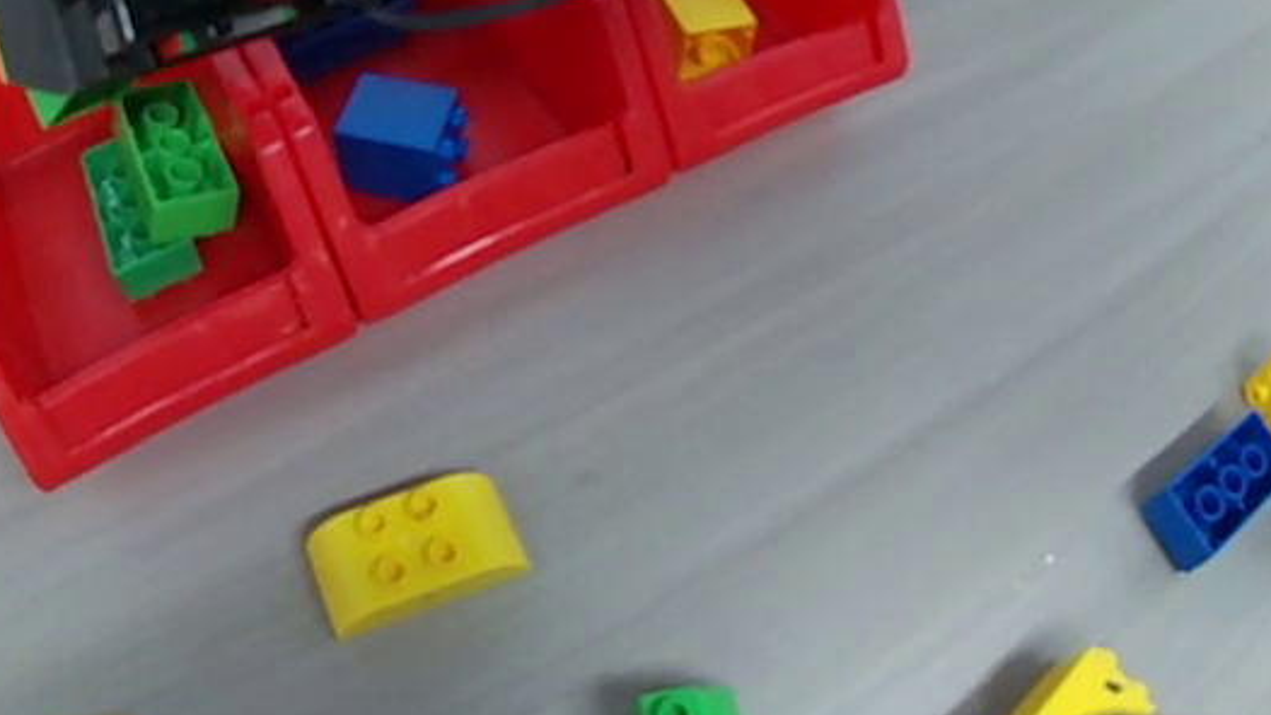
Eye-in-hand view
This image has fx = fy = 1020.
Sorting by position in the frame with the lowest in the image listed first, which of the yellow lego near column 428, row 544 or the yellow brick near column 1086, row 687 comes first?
the yellow brick
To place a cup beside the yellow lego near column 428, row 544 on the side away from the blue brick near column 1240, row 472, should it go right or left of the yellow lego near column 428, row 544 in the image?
left
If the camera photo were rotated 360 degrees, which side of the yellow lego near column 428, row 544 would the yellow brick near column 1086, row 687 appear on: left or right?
right
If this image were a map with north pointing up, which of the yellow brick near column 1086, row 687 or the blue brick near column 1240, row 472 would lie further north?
the blue brick
